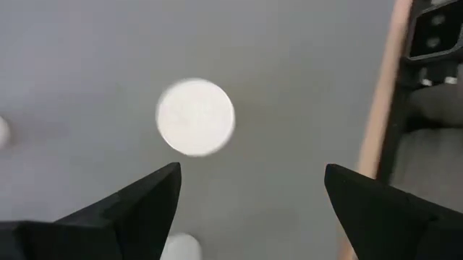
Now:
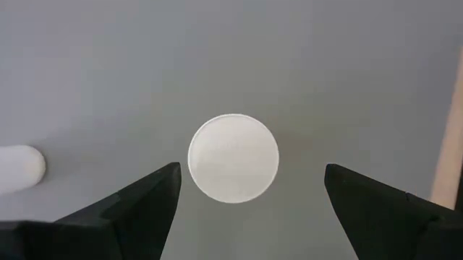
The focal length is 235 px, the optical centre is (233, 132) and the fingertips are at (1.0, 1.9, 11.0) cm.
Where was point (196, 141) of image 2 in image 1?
[163, 102]
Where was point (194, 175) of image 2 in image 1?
[162, 133]
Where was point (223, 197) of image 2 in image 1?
[188, 150]
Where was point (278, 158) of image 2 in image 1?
[233, 117]
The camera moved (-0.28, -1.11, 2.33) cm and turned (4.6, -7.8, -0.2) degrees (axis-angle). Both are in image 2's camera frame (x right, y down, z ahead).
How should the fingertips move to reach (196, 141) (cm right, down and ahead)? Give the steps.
In image 1: (163, 102)
Lens distortion: small
With the camera's turn undone = (163, 102) rotated by (-4.6, 7.8, 0.2) degrees = (197, 121)
Disparity in y = 121 - 141 = -20 px
Pixels from centre = 121 - 132 = -11 px
Depth = (focal length × move down - pixels from centre × move ahead) / disparity = (235 × (-1.11) - (-11) × 2.33) / (-20) = (-260.85 - (-25.63)) / (-20) = -235.22 / (-20) = 11.8 cm
Right of the camera = (x - centre x) × depth / focal length = (196 - 233) × 11.8 / 235 = -1.9 cm
Down from the camera = (y - centre y) × depth / focal length = (141 - 132) × 11.8 / 235 = 0.5 cm
From the fingertips = (right, down, depth) - fingertips = (-1.9, 0.5, 11.8) - (1.0, 1.9, 11.0) = (-2.9, -1.4, 0.8) cm
If I closed now, would that point be between the fingertips? maybe
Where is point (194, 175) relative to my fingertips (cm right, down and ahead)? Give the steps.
In image 1: (162, 133)
Lens distortion: small
With the camera's turn undone = (162, 133) rotated by (-4.6, 7.8, 0.2) degrees = (196, 151)
Disparity in y = 151 - 175 = -24 px
Pixels from centre = 151 - 132 = 19 px
Depth = (focal length × move down - pixels from centre × move ahead) / disparity = (235 × (-1.11) - 19 × 2.33) / (-24) = (-260.85 - 44.27) / (-24) = -305.12 / (-24) = 12.7 cm
Right of the camera = (x - centre x) × depth / focal length = (194 - 233) × 12.7 / 235 = -2.1 cm
Down from the camera = (y - centre y) × depth / focal length = (175 - 132) × 12.7 / 235 = 2.3 cm
From the fingertips = (right, down, depth) - fingertips = (-2.1, 2.3, 12.7) - (1.0, 1.9, 11.0) = (-3.1, 0.4, 1.7) cm
If I closed now, would that point be between the fingertips? maybe
